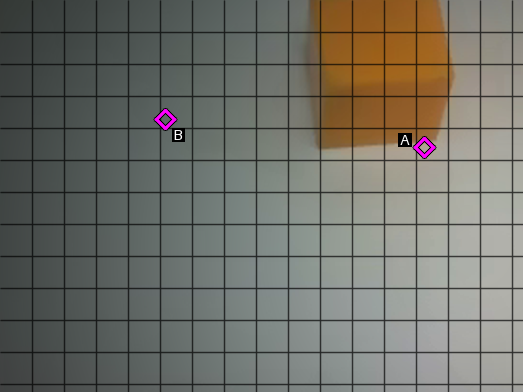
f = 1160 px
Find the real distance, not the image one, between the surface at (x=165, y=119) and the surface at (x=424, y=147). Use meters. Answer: 0.088m.
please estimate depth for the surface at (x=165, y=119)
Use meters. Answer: 0.405m.
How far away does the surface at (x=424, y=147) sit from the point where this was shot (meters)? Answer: 0.402m.
